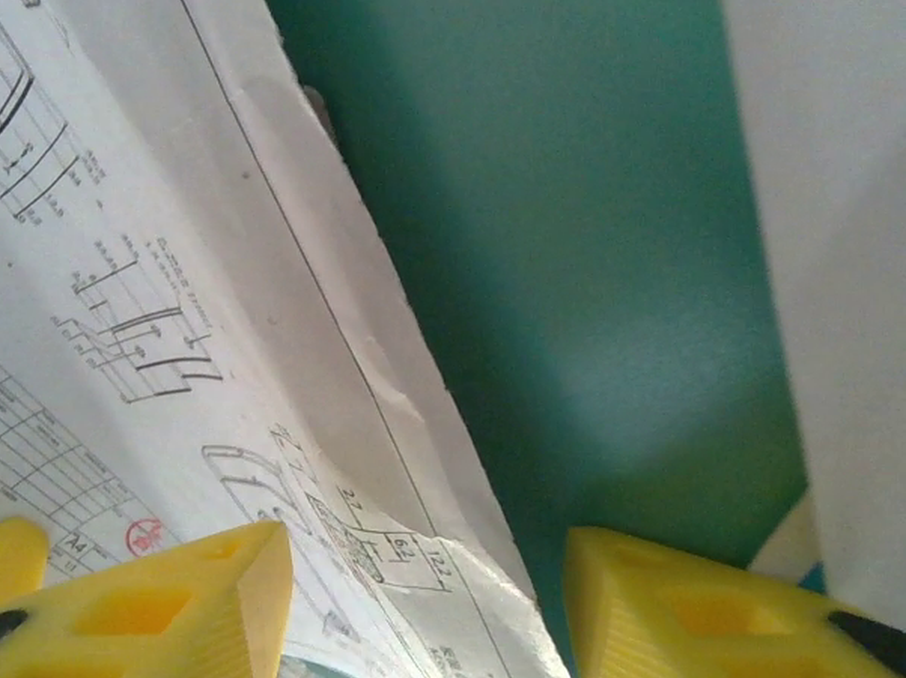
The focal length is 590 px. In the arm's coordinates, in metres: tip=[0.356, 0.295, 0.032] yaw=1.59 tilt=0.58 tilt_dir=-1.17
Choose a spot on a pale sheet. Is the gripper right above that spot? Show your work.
Pale sheet: pixel (848, 260)
Spot straight below the gripper: (468, 493)
Gap right in the picture ≈ 0.035 m
Gap up in the picture ≈ 0.058 m
Picture right, in the arm's axes = (cos(yaw), sin(yaw)) = (cos(1.59), sin(1.59)) = (-0.019, 1.000)
Picture up, in the arm's axes = (-sin(yaw), cos(yaw)) = (-1.000, -0.019)
Move = gap right * picture right + gap up * picture up = 0.035 * (-0.019, 1.000) + 0.058 * (-1.000, -0.019) = (-0.059, 0.034) m
New position = tip + move = (0.356, 0.295) + (-0.059, 0.034) = (0.297, 0.329) m
Length of the move = sqrt((-0.059)^2 + 0.034^2) = 0.068 m
Lined up (within 0.02 m)? 0.068 >= 0.02, so no
